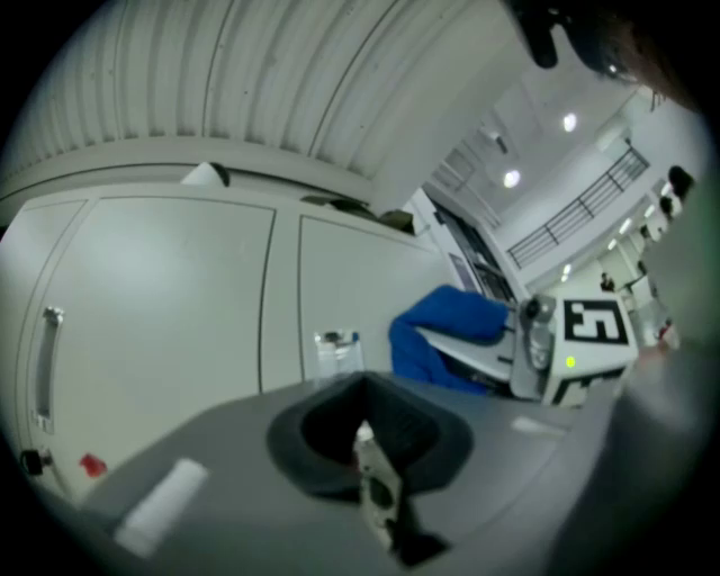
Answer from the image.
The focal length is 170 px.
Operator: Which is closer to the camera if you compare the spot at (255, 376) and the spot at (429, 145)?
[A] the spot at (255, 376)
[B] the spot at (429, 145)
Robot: [A] the spot at (255, 376)
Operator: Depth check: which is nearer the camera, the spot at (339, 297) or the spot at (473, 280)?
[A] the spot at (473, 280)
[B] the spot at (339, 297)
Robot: [B] the spot at (339, 297)
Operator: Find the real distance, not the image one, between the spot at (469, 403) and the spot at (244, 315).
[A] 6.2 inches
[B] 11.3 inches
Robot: [A] 6.2 inches
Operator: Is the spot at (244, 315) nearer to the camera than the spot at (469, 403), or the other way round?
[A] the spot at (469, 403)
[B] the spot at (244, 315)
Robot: [A] the spot at (469, 403)
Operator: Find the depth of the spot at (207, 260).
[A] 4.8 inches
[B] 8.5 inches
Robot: [A] 4.8 inches
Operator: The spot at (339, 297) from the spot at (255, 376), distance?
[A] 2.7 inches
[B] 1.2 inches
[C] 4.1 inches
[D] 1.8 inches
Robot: [C] 4.1 inches
